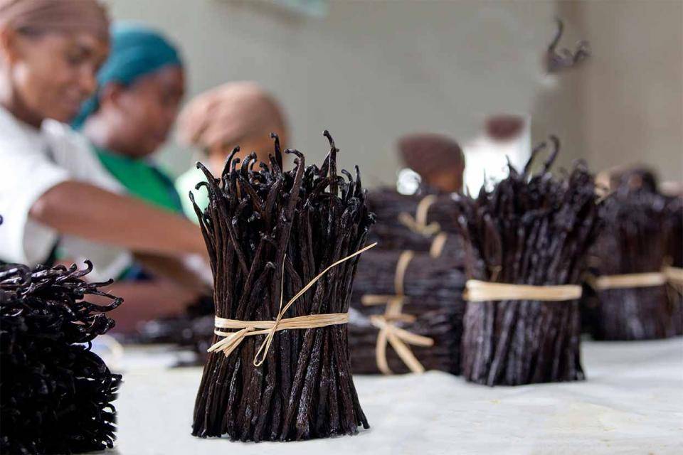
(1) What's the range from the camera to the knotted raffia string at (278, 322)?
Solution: 0.69m
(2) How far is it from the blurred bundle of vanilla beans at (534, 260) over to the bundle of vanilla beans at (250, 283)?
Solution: 0.28m
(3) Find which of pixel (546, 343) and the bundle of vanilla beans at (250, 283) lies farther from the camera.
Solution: pixel (546, 343)
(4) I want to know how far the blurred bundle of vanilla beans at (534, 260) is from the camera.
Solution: 0.89m
